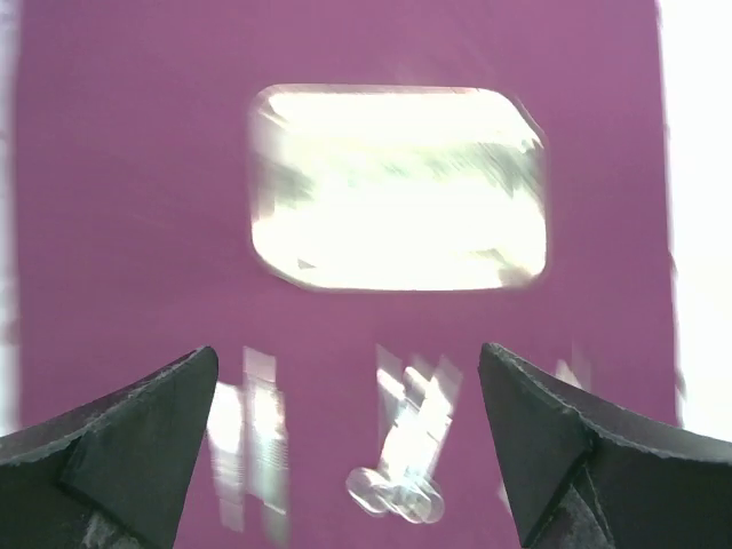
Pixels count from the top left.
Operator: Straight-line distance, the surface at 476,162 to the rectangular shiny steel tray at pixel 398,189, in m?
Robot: 0.078 metres.
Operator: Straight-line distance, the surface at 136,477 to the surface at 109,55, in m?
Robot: 0.385 metres.
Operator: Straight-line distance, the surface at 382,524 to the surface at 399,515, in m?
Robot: 0.017 metres.
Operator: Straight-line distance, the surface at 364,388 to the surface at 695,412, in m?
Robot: 0.341 metres.
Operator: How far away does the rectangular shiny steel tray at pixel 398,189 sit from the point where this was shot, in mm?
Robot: 396 millimetres.
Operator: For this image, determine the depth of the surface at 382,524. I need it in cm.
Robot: 39.1 centimetres.
